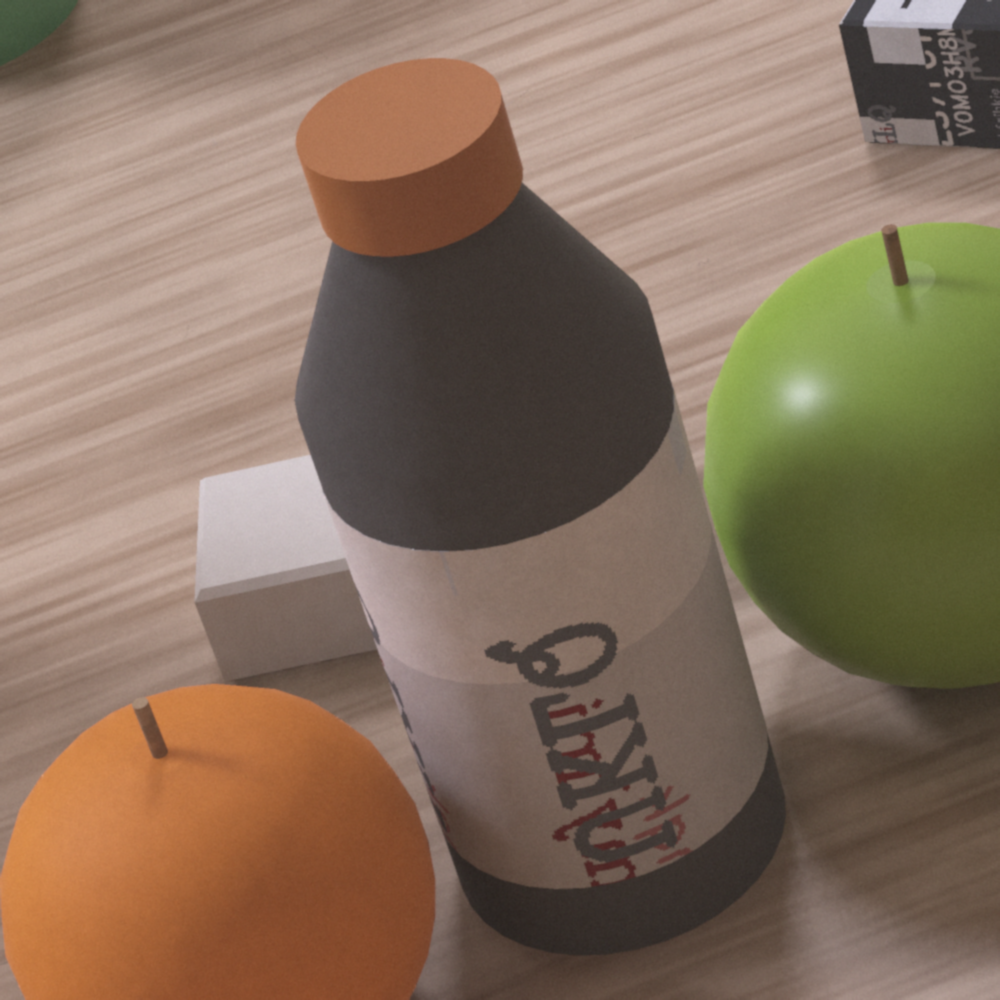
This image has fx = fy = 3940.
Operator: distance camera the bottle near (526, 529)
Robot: ~56.6 centimeters.
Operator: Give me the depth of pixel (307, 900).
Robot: ~57.5 centimeters.
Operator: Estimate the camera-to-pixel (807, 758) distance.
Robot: ~64.2 centimeters.
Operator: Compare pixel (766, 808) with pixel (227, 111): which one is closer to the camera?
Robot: Pixel (766, 808).
